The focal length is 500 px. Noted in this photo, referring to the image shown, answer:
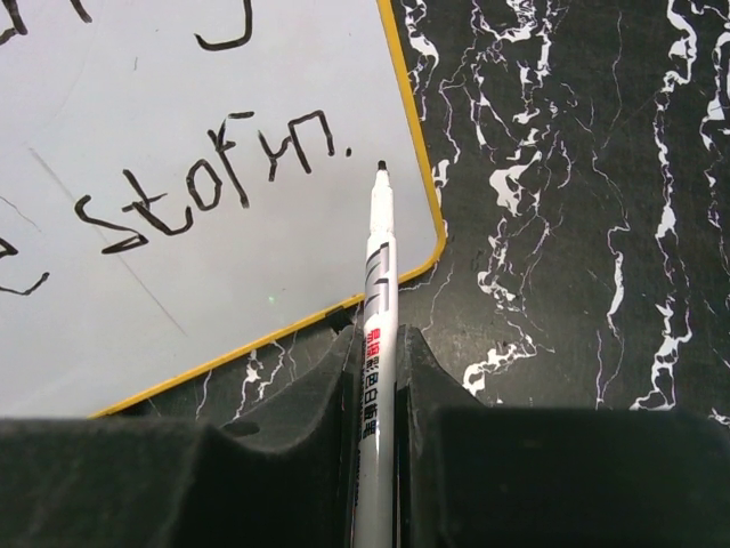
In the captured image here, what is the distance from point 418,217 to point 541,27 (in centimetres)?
23.7

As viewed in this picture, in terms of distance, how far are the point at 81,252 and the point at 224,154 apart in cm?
8.7

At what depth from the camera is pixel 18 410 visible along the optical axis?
1.004 feet

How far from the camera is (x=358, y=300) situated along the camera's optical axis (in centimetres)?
32.4

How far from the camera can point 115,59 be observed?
0.211m

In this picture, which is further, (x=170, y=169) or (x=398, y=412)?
(x=170, y=169)

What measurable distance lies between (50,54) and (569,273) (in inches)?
12.76

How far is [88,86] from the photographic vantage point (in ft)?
0.703

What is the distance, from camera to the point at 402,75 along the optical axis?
0.242 m

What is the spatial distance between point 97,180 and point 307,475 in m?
0.222

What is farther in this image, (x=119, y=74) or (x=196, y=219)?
(x=196, y=219)

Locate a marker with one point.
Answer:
[379, 263]

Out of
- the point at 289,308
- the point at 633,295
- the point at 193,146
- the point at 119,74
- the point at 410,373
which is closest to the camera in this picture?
the point at 410,373

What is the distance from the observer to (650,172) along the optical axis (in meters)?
0.370

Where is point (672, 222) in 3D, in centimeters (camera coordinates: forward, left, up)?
(35.9, -23.5, 4.0)

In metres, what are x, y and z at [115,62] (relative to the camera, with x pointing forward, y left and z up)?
(0.211, 0.101, 0.086)

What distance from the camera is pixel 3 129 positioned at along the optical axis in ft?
0.711

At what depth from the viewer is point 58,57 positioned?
0.675 ft
